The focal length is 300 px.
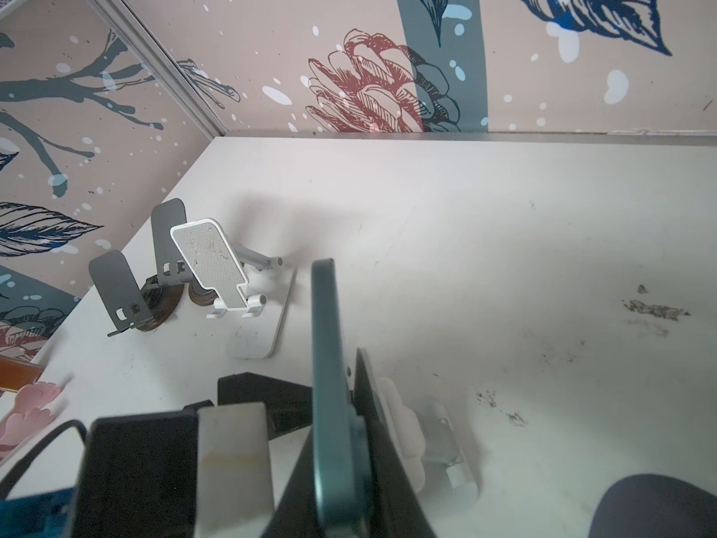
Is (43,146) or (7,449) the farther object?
(43,146)

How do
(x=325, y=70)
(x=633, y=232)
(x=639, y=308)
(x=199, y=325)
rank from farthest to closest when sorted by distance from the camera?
(x=325, y=70), (x=199, y=325), (x=633, y=232), (x=639, y=308)

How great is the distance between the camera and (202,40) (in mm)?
517

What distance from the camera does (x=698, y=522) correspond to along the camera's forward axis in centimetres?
15.9

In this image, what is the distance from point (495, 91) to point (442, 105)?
6.6 centimetres

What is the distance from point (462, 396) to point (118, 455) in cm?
21.1

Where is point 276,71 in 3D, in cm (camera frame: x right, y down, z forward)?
(-13.6, -30.3, 48.9)

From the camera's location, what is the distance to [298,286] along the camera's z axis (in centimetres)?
35.1

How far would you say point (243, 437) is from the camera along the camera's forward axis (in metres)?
0.087

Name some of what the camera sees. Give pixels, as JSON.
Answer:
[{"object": "white phone stand", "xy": [404, 428]}]

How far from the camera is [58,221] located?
0.561 meters

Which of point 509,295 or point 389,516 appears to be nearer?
point 389,516

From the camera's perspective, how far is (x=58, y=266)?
0.577 m

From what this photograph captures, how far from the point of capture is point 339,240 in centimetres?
36.0

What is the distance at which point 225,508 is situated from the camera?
0.246 ft

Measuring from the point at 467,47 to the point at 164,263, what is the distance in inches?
16.60

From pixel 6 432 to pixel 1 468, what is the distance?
0.194 ft

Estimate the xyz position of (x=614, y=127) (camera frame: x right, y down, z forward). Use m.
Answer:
(0.249, -0.129, 0.302)
